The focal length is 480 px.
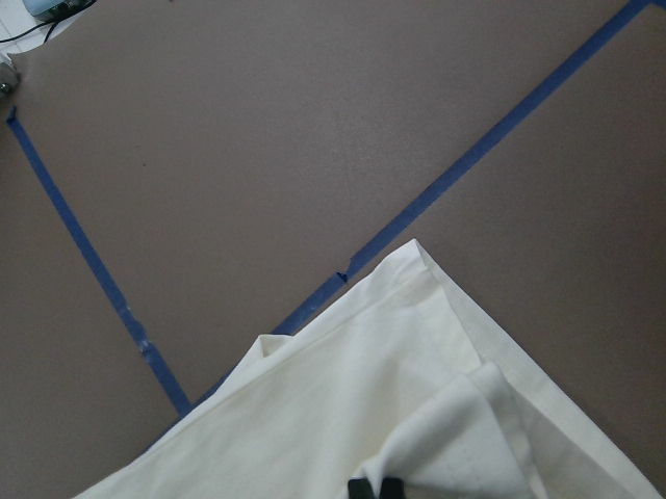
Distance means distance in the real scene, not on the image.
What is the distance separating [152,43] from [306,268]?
27.6cm

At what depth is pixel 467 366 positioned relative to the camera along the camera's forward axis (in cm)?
24.9

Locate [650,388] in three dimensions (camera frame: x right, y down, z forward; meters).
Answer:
(0.150, 0.067, 0.227)

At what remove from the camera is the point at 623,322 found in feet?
0.79

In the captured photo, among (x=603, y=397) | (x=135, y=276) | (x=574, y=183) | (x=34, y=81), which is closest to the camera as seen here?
(x=603, y=397)

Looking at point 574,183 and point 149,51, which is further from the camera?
point 149,51

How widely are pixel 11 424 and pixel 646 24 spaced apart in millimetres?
487

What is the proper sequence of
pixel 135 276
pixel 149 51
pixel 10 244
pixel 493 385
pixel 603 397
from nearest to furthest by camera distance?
pixel 493 385 < pixel 603 397 < pixel 135 276 < pixel 10 244 < pixel 149 51

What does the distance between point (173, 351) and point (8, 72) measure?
1.109 feet

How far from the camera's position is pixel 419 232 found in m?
0.29

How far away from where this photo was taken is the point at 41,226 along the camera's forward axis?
38.7 cm

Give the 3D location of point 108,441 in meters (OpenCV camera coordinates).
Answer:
(-0.139, 0.119, 0.296)

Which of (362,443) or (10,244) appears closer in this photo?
(362,443)

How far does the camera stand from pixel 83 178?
39.4 centimetres

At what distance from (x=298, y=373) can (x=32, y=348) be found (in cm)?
20.6

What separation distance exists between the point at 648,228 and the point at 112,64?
1.440ft

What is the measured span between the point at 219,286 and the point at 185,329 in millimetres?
34

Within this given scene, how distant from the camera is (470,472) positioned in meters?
0.17

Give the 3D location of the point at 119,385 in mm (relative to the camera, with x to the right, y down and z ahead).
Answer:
(-138, 88, 309)

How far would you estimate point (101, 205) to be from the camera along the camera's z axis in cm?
37.7

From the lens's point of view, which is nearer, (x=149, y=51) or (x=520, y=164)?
(x=520, y=164)

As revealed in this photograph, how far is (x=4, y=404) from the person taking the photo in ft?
1.08

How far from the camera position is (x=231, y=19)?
0.41 meters
